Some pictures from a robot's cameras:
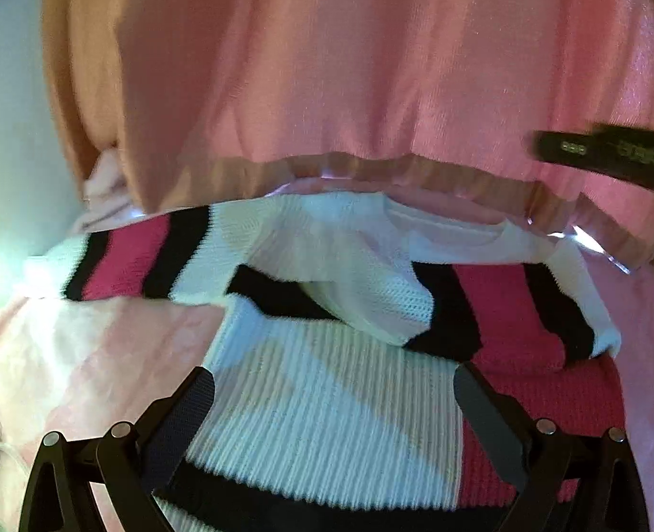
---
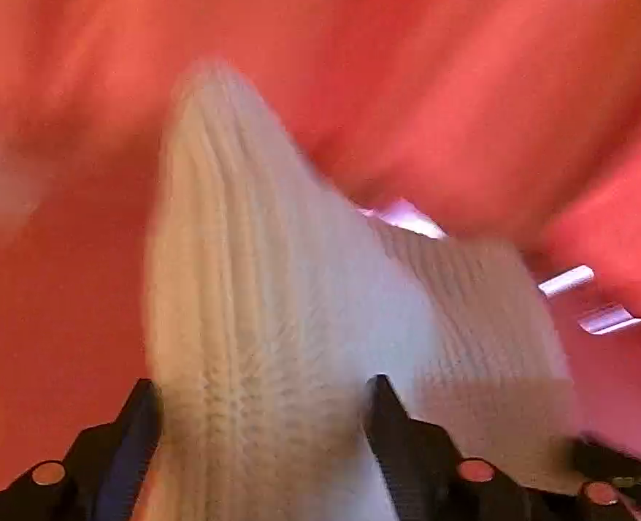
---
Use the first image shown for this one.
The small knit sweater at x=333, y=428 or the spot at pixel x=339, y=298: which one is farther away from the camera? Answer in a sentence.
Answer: Between the small knit sweater at x=333, y=428 and the spot at pixel x=339, y=298, the object deeper in the scene is the spot at pixel x=339, y=298.
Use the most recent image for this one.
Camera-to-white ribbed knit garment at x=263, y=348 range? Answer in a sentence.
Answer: From where the picture was taken, the white ribbed knit garment at x=263, y=348 is about 12.3 centimeters away.
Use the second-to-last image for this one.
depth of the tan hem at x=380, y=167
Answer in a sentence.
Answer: Relative to the camera, the tan hem at x=380, y=167 sits at a depth of 38.3 centimeters.
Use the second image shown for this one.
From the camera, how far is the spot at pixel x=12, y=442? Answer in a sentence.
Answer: From where the picture was taken, the spot at pixel x=12, y=442 is about 19.2 centimeters away.
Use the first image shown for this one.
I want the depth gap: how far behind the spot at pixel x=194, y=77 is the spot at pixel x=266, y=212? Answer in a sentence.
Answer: Relative to the spot at pixel x=194, y=77, the spot at pixel x=266, y=212 is further back by 11.5 centimeters.
